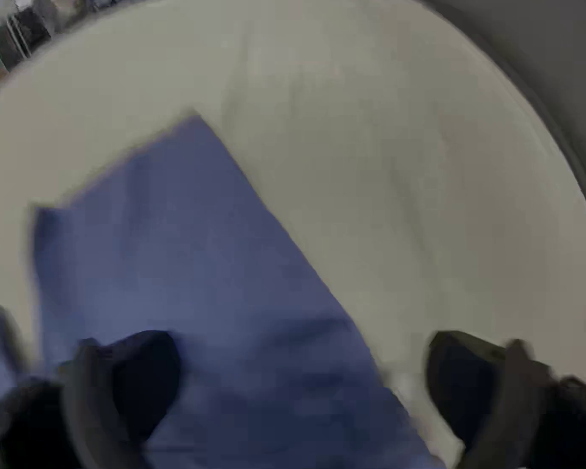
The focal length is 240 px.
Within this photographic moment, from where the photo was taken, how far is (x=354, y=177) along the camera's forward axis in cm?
14.3

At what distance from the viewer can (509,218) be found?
0.447ft

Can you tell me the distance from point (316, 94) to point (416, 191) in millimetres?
110

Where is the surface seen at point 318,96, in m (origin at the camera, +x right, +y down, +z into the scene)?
(0.020, -0.111, 0.172)

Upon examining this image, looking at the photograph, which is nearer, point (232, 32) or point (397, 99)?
point (397, 99)

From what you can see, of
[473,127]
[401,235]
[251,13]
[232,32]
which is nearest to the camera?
[401,235]

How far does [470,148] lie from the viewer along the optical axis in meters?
0.16

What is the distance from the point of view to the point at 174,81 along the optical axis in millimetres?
182

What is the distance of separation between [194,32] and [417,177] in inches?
12.94

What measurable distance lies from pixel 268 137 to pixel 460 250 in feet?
0.48

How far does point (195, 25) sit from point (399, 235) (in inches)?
14.93

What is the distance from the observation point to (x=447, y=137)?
16.2 centimetres

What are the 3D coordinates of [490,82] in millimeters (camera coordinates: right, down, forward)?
(274, -210, 213)

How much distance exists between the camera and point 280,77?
182 millimetres

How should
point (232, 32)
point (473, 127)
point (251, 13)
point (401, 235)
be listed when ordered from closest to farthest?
point (401, 235) < point (473, 127) < point (232, 32) < point (251, 13)

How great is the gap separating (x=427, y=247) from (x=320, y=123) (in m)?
0.11

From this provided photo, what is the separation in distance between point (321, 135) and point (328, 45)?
0.498 ft

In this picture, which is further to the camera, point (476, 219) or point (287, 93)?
point (287, 93)

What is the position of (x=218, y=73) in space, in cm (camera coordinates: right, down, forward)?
(-7.1, -14.7, 18.4)

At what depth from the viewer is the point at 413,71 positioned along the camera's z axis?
0.651 ft

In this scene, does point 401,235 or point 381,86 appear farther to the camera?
point 381,86

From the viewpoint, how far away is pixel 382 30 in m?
0.24

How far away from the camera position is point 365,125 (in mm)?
161
